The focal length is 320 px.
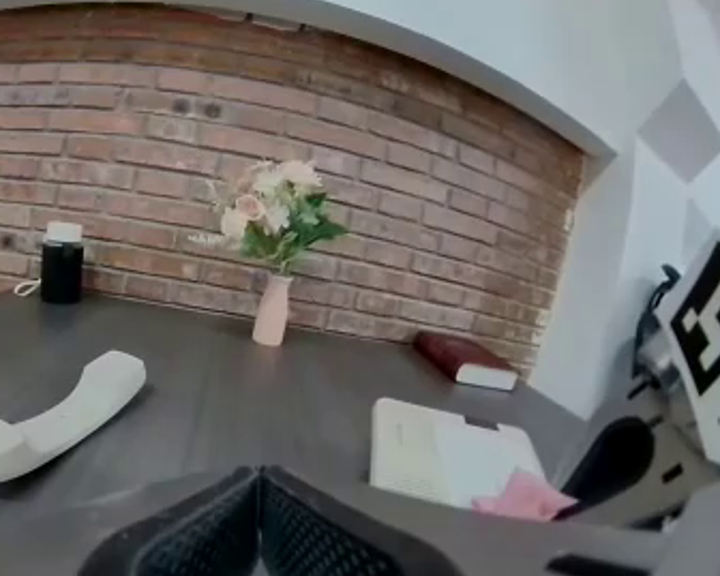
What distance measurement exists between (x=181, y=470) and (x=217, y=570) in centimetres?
19.5

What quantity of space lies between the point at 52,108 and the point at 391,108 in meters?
0.795

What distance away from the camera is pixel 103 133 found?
0.519m

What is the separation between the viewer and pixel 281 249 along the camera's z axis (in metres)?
0.502

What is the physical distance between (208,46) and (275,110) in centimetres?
21.6

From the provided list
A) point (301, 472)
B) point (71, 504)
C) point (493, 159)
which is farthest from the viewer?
point (493, 159)

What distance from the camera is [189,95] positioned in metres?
0.577

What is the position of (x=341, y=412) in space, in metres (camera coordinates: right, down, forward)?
(-0.018, 0.162, 0.411)

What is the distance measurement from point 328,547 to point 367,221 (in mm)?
736

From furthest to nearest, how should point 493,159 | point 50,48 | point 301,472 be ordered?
point 493,159
point 50,48
point 301,472

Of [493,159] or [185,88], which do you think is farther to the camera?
[493,159]

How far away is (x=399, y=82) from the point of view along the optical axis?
2.436 feet

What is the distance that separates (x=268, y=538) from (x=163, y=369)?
359 mm

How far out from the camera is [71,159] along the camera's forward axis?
0.498 m

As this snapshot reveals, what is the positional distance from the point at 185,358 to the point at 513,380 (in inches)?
25.89

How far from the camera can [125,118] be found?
1.747ft

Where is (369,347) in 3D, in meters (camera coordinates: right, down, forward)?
(0.024, 0.135, 0.743)

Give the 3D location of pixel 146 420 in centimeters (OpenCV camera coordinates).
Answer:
(-20.1, 13.3, 25.2)

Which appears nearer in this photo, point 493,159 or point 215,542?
point 215,542

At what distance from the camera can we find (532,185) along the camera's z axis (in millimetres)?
933

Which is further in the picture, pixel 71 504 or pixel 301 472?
pixel 301 472

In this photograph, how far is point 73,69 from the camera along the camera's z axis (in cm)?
46.1

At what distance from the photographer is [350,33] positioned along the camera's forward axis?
62.5 centimetres
